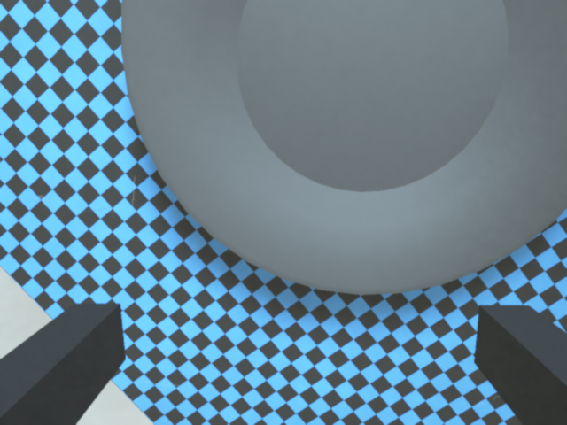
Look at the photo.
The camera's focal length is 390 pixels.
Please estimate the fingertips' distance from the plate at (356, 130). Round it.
12 centimeters
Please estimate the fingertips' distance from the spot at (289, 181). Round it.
10 centimeters
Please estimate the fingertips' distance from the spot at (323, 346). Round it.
13 centimeters
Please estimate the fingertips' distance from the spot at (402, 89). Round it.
13 centimeters
